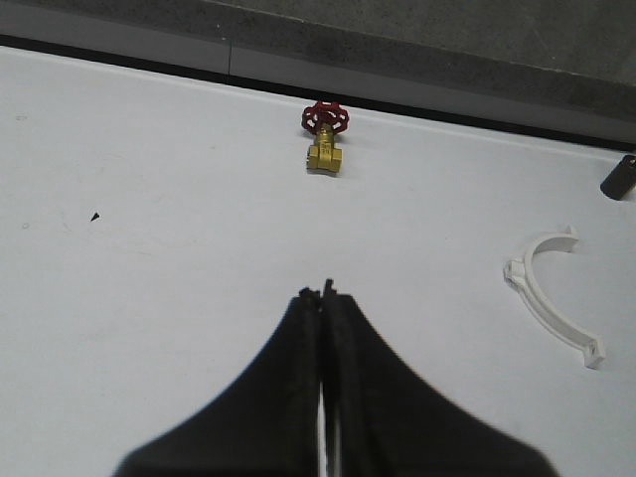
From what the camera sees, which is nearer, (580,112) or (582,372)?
(582,372)

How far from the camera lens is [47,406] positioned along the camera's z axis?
30.9 cm

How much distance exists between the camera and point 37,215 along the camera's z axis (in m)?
0.404

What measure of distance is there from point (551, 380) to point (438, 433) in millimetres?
385

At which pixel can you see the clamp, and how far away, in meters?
(544, 309), 0.428 meters

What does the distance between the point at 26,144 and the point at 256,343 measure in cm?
28.8

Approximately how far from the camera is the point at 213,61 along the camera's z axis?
0.560 m

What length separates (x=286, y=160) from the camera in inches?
20.10

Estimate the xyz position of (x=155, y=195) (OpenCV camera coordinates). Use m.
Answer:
(-0.148, -0.019, 0.443)

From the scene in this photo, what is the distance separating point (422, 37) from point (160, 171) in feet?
1.053

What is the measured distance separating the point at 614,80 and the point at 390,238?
34.0 cm

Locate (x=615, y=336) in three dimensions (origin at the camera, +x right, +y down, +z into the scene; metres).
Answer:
(0.264, 0.107, 0.436)

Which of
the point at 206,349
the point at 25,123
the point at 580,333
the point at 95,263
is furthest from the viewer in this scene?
the point at 25,123

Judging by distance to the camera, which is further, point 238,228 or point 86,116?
point 86,116

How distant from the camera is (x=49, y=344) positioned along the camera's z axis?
336mm

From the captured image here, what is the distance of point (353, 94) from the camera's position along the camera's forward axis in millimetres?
593

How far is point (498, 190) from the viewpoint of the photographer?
1.788ft

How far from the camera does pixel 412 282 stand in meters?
0.435
